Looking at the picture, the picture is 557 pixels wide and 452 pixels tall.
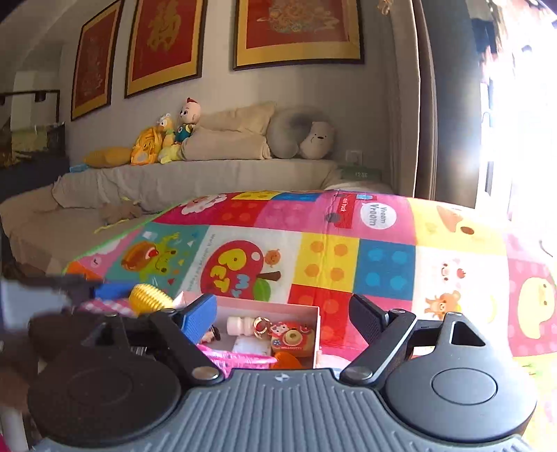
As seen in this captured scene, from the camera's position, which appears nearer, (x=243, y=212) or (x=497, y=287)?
(x=497, y=287)

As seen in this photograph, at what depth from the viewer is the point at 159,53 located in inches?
49.88

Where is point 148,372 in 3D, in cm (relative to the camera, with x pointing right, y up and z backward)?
(-3.3, -3.4, -5.1)

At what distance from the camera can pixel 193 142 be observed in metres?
1.198

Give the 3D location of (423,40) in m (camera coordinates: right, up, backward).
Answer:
(0.417, 0.574, -0.513)

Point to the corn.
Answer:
(149, 299)

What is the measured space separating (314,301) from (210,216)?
0.296 meters

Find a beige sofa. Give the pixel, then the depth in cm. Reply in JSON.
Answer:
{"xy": [195, 177], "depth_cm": 120.4}

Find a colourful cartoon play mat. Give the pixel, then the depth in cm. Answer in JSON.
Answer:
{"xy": [348, 253], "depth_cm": 42.3}

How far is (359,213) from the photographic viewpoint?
0.472m

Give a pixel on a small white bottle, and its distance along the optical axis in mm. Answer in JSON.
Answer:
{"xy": [240, 325], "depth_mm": 328}

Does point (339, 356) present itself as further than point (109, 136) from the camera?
No

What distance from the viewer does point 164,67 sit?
129.0 centimetres

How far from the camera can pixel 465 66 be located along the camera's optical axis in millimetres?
617

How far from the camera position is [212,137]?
1180 millimetres

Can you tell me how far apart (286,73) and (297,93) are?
0.419 feet

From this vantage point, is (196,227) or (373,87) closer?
(196,227)

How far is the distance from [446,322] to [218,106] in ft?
4.852

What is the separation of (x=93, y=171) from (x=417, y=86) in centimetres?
191.5

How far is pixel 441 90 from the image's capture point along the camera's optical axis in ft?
2.211

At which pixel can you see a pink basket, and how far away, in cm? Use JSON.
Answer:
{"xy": [236, 358], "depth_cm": 22.6}

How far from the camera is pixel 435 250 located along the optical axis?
39.2 centimetres
